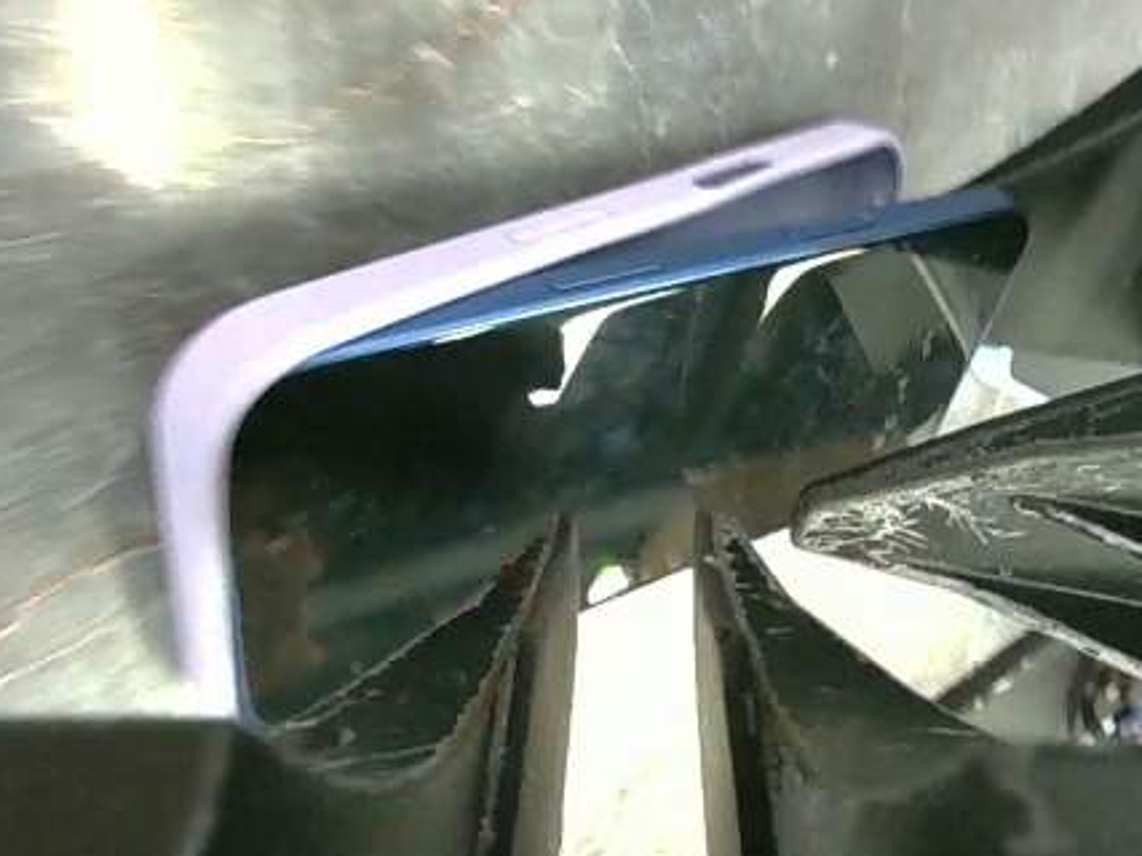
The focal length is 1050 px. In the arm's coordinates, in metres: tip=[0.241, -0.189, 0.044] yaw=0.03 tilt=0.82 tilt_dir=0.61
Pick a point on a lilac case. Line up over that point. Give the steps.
Lilac case: pixel (258, 343)
Where the gripper would land: (560, 494)
Error right in the image ~ -0.041 m
Error up in the image ~ 0.036 m
Image right, in the arm's axes = (cos(yaw), sin(yaw)) = (cos(0.03), sin(0.03)) = (1.000, 0.030)
Image up, in the arm's axes = (-sin(yaw), cos(yaw)) = (-0.030, 1.000)
Move = error right * image right + error up * image up = -0.041 * (1.000, 0.030) + 0.036 * (-0.030, 1.000) = (-0.042, 0.035) m
Goal = tip + move = (0.241, -0.189) + (-0.042, 0.035) = (0.199, -0.154) m
Length of the move = sqrt((-0.042)**2 + 0.035**2) = 0.055 m
Lined up before moving (within 0.02 m)? 0.055 >= 0.02, so no
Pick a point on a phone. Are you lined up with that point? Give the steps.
Phone: pixel (637, 383)
Where the gripper would land: (560, 494)
Error right in the image ~ 0.013 m
Error up in the image ~ 0.015 m
Image right, in the arm's axes = (cos(yaw), sin(yaw)) = (cos(0.03), sin(0.03)) = (1.000, 0.030)
Image up, in the arm's axes = (-sin(yaw), cos(yaw)) = (-0.030, 1.000)
Move = error right * image right + error up * image up = 0.013 * (1.000, 0.030) + 0.015 * (-0.030, 1.000) = (0.013, 0.015) m
Goal = tip + move = (0.241, -0.189) + (0.013, 0.015) = (0.254, -0.174) m
Length of the move = sqrt(0.013**2 + 0.015**2) = 0.01985 m
Lined up (within 0.02 m)? 0.01985 < 0.02, so yes
